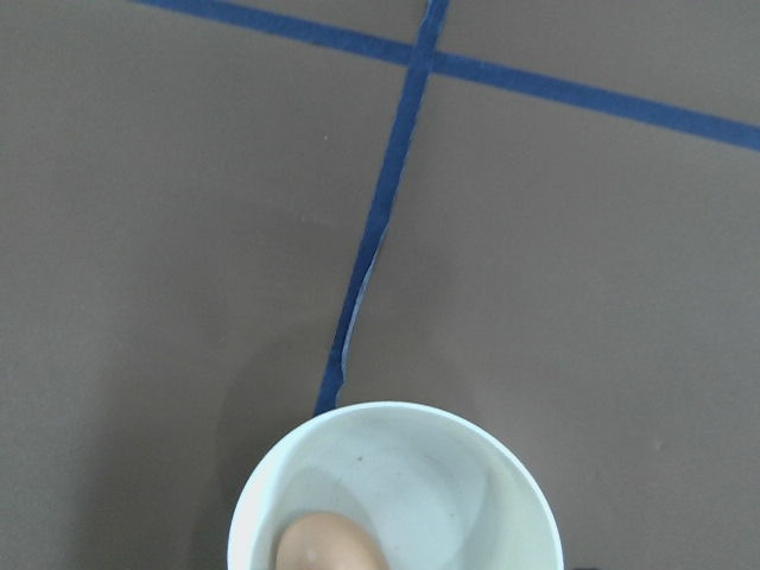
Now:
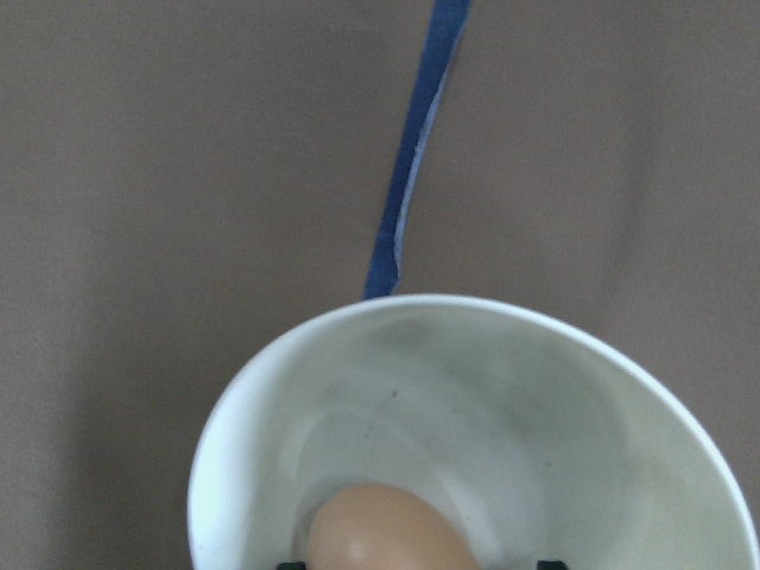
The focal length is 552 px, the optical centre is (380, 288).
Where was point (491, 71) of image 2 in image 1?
[403, 254]
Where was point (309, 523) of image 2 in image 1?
[279, 553]
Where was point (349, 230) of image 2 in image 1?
[311, 350]
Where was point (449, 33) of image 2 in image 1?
[378, 229]
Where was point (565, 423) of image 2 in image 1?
[450, 478]
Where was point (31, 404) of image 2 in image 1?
[59, 473]
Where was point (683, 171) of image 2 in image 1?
[517, 321]
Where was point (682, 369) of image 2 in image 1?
[519, 442]
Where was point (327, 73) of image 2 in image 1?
[299, 247]
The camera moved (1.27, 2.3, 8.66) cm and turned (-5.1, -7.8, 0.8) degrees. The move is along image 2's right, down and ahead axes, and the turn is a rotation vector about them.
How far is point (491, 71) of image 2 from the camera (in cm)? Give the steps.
Same point in image 1: (403, 254)
Lens distortion: small
Without the rotation = (403, 254) rotated by (5.1, 7.8, -0.8) degrees = (479, 202)
Parallax in y = 202 − 71 = 131 px
Pixels from centre = 202 − 288 = -86 px
Depth = (focal length × move down − pixels from centre × move ahead) / parallax = (552 × 2.3 − (-86) × 8.66) / 131 = (1269.6 − (-744.76)) / 131 = 2014.36 / 131 = 15.4 cm
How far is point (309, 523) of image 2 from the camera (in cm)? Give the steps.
Same point in image 1: (279, 553)
Lens distortion: small
Without the rotation = (279, 553) rotated by (5.1, 7.8, -0.8) degrees = (361, 492)
Parallax in x = 361 − 309 = 52 px
Pixels from centre = 361 − 380 = -19 px
Depth = (focal length × move right − pixels from centre × move ahead) / parallax = (552 × 1.27 − (-19) × 8.66) / 52 = (701.04 − (-164.54)) / 52 = 865.58 / 52 = 16.6 cm
